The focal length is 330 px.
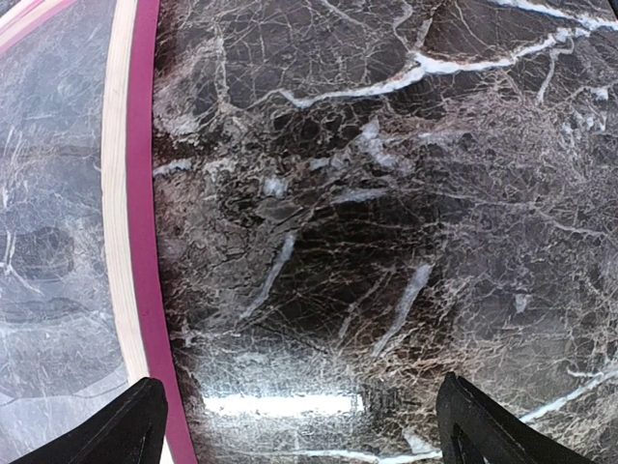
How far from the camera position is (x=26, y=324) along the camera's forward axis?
0.16 m

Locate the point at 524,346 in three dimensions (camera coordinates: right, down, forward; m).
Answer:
(0.094, 0.048, 0.111)

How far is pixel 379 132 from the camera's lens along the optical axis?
12.1cm

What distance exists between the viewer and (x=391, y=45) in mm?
118

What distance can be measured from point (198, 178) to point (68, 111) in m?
0.10

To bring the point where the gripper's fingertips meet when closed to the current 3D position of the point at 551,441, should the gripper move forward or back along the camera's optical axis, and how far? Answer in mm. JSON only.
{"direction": "back", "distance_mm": 44}

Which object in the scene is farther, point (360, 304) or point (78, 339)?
point (78, 339)

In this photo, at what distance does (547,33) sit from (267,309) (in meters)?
0.18

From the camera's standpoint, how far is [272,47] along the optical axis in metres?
0.13

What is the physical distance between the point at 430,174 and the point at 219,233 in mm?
87

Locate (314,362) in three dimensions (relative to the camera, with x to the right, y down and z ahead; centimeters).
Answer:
(0.6, 5.3, 12.9)

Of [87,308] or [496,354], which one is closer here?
[496,354]

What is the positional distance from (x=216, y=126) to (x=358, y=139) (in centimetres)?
6.0

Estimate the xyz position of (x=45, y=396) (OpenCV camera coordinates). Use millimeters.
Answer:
(-179, 115, 165)

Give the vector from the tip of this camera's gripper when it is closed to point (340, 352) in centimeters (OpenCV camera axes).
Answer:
(1.6, -0.4, 3.3)

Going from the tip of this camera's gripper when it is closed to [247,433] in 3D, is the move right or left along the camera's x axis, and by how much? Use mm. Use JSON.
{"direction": "left", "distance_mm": 25}

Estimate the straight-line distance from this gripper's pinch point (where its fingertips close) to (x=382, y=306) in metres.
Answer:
0.05

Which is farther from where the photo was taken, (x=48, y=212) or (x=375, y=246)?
(x=48, y=212)

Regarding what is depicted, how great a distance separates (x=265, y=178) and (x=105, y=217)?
0.07 m

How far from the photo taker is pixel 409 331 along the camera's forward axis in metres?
0.12

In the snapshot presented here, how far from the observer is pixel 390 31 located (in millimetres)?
118

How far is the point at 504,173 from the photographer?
0.367 feet

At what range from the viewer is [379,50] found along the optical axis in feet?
0.39

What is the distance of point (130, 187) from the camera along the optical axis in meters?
0.13

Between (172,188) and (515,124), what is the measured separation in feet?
0.49
